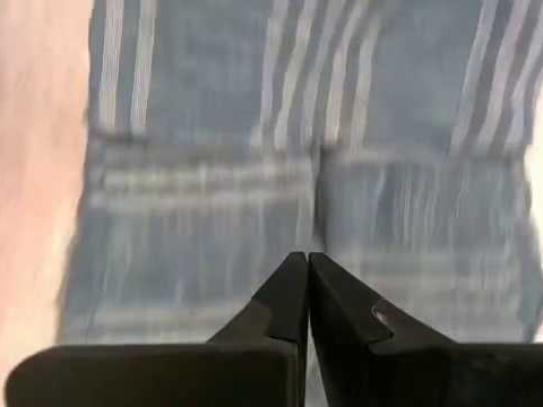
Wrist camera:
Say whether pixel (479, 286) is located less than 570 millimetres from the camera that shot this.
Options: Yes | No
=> Yes
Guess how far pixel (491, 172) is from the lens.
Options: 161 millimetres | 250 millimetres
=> 250 millimetres
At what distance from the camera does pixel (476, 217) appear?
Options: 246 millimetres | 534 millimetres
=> 246 millimetres
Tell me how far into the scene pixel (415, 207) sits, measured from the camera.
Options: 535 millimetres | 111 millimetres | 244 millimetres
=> 244 millimetres
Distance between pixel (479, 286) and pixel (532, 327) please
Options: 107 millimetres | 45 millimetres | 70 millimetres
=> 45 millimetres
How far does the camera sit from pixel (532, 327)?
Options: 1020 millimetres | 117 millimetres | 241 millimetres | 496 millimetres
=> 241 millimetres
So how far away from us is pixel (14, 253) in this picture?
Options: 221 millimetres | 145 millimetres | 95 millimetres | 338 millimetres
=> 221 millimetres
